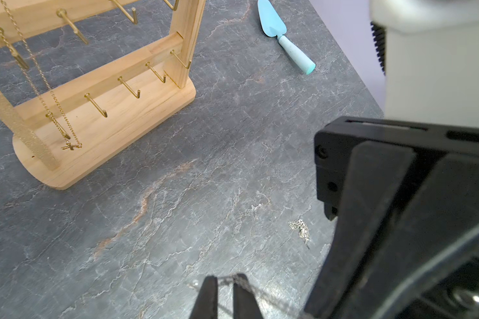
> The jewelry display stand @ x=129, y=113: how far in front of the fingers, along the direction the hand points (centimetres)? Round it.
The jewelry display stand @ x=129, y=113: 25 centimetres.
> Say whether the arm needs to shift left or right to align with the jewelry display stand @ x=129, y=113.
That's left.
